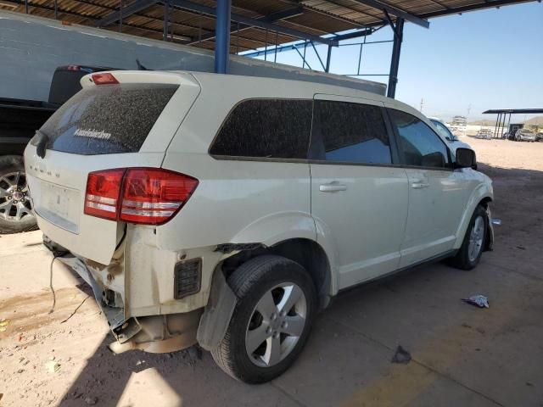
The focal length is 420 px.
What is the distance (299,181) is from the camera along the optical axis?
263 cm

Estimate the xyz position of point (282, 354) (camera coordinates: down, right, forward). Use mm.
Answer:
(972, 68, 2725)

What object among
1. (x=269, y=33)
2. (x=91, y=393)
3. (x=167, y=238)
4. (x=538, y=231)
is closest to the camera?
(x=167, y=238)

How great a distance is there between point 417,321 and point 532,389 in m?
1.00

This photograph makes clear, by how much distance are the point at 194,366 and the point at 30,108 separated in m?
3.69

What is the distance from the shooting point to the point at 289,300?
266 cm

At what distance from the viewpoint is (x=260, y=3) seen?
1188cm

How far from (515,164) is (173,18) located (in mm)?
16734

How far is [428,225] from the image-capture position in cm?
388

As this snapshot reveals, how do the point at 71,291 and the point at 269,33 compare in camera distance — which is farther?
the point at 269,33

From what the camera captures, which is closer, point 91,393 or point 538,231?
point 91,393

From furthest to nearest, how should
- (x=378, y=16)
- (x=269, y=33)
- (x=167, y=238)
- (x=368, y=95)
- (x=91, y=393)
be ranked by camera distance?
(x=269, y=33) > (x=378, y=16) > (x=368, y=95) > (x=91, y=393) > (x=167, y=238)

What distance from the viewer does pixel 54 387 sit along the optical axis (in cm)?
253

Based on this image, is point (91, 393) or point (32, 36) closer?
point (91, 393)

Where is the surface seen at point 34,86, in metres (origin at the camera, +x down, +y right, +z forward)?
(-2.12, -4.31, 7.68)

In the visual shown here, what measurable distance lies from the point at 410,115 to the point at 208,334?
2645 millimetres

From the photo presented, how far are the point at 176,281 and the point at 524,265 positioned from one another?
15.9 feet

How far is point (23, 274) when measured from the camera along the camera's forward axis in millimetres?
3998

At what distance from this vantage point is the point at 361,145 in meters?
3.19

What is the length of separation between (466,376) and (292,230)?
1626 millimetres

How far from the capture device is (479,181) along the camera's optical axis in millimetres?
4695

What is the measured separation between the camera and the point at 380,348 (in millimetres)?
3203

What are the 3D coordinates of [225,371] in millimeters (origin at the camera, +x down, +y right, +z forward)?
(1059, -291, 2654)
